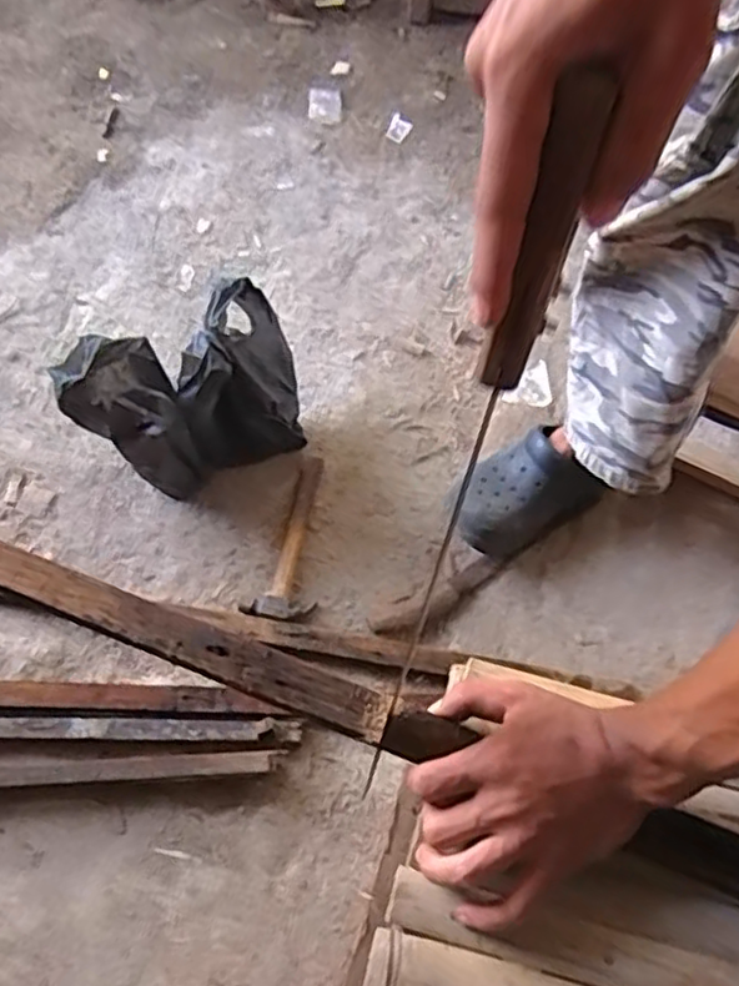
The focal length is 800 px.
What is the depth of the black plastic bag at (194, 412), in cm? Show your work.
Edge pixels: (60, 411), (281, 325)
Physical span ≈ 30.5 cm
Span in pixels = √((281 − 60)² + (411 − 325)²) = 237 px
Distance = focal length × physical span / span in pixels = 800 × 30.5 / 237 = 103.0 cm
